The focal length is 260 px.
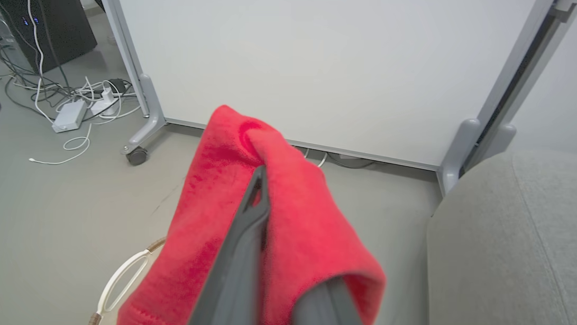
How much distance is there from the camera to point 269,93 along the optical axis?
740 millimetres

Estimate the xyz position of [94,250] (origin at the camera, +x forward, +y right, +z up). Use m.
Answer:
(0.614, -0.485, -0.219)

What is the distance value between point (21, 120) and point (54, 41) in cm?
63.5

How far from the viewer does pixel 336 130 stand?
759 millimetres

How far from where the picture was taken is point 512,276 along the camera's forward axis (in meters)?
0.27

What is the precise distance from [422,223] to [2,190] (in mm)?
1283

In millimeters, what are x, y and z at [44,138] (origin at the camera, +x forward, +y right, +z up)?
(952, -967, 95)

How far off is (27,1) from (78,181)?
3.609 ft

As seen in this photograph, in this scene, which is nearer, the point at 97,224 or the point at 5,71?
the point at 97,224

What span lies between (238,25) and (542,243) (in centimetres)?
69.1

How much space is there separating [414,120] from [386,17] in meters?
0.26

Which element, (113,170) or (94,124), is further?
(94,124)

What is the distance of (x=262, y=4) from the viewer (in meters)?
0.59

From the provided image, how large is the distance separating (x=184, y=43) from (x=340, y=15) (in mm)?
432

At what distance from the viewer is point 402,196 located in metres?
0.77

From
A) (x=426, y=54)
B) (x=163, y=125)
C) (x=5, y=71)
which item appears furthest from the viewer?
(x=5, y=71)

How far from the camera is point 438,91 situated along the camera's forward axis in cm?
61.1

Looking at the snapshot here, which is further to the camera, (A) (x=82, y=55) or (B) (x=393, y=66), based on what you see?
(A) (x=82, y=55)

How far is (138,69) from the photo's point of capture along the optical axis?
0.82 meters

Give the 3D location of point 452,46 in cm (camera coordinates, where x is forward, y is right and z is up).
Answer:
(54.5, 34.5, 24.4)

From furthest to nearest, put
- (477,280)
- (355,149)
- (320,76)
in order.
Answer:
(355,149) → (320,76) → (477,280)

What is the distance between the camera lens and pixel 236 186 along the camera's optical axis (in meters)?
0.10

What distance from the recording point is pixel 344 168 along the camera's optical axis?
0.85m
